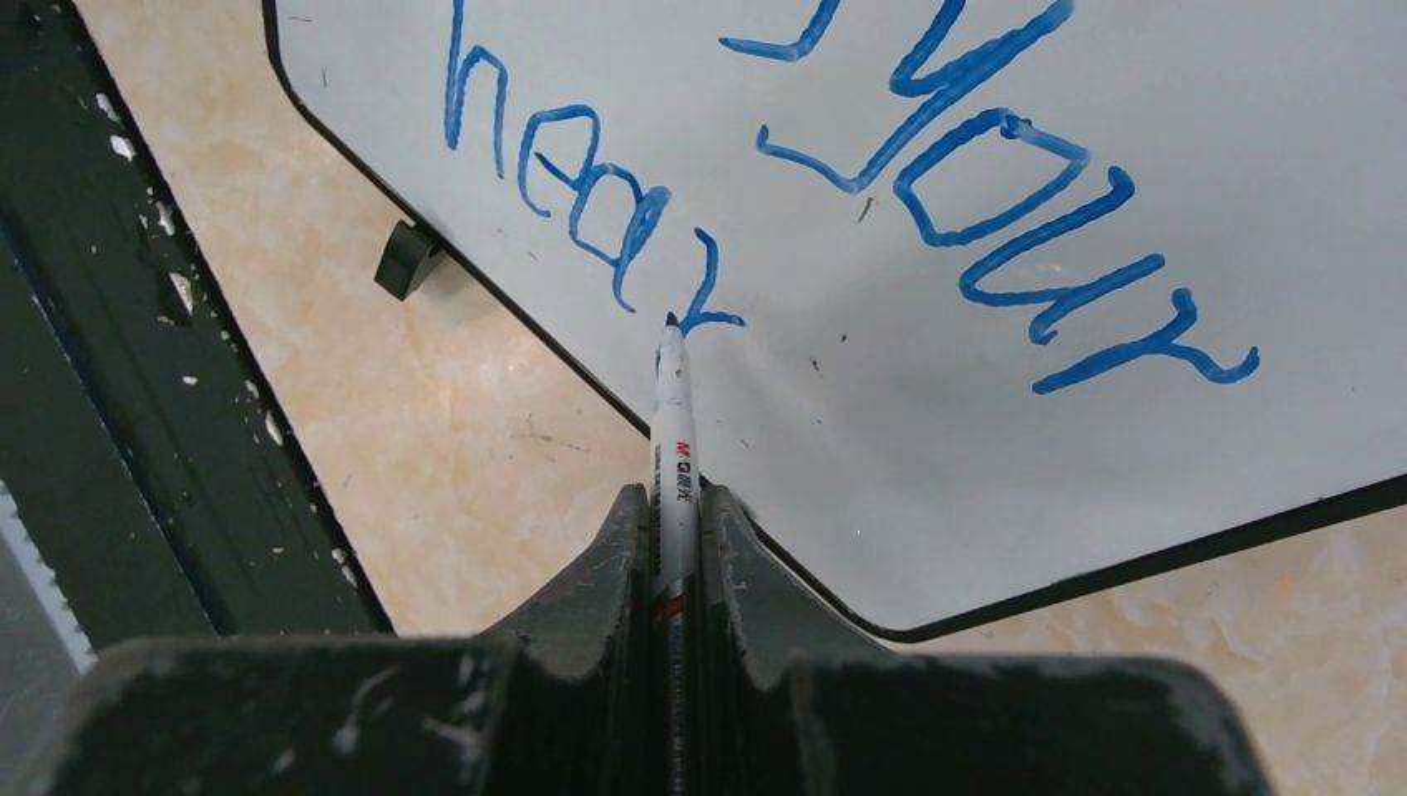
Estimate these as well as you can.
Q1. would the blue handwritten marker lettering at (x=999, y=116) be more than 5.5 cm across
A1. No.

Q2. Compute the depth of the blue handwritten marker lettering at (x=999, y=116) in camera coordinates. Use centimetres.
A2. 12.9 cm.

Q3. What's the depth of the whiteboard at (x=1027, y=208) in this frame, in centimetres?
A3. 13.6 cm.

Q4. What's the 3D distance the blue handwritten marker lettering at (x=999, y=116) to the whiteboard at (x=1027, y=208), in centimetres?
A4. 1.8 cm.

